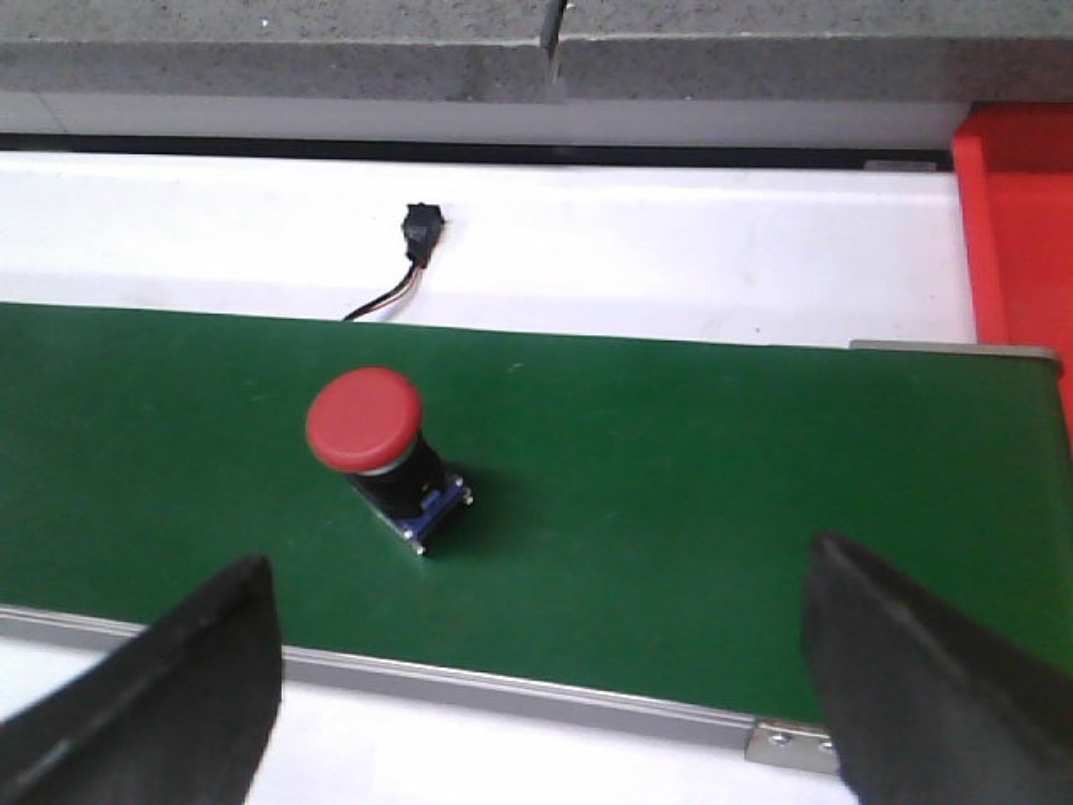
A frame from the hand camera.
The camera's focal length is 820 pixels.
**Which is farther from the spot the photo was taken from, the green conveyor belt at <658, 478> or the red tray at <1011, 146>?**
The red tray.

